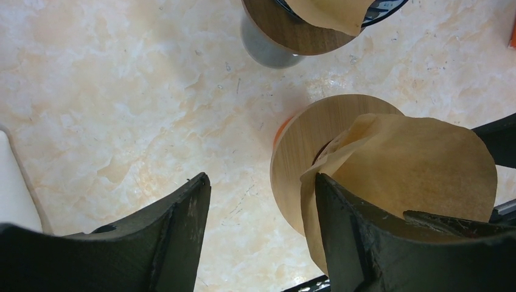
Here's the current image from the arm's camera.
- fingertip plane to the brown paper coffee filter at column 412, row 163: 1.2 cm
